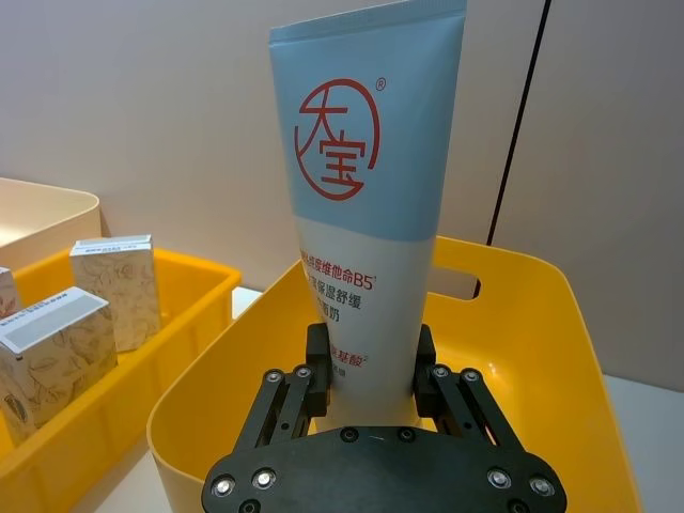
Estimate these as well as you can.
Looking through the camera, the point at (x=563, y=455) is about 24.0 cm away.
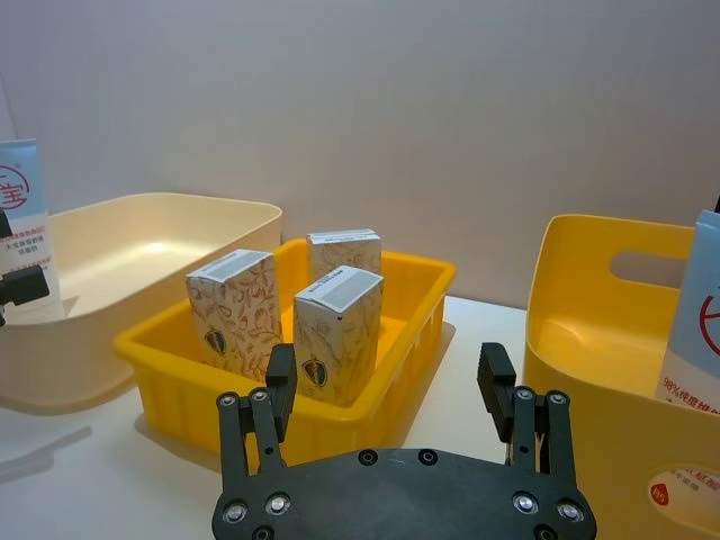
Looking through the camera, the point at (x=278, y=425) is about 14.4 cm away.
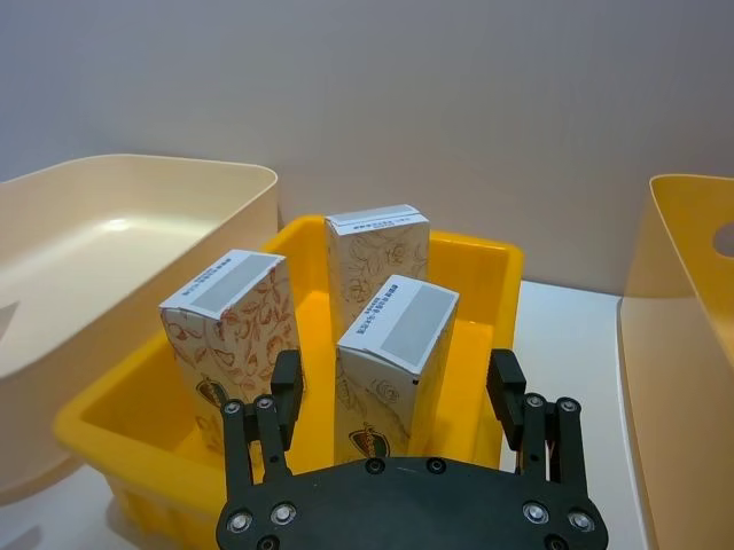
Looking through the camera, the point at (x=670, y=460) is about 20.4 cm away.
